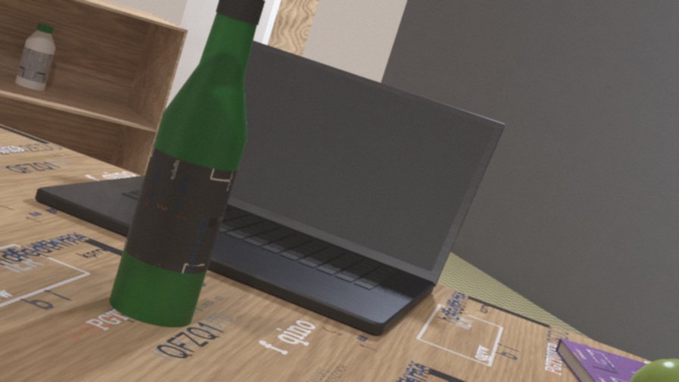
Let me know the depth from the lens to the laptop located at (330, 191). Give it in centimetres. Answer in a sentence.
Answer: Its depth is about 109.9cm.
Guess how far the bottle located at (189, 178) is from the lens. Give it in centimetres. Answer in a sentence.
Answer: The bottle located at (189, 178) sits about 67.7cm away.
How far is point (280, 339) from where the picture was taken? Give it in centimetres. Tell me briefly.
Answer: Roughly 75.0cm.
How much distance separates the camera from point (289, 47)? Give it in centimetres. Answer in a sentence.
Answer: I'd say 271.4cm.
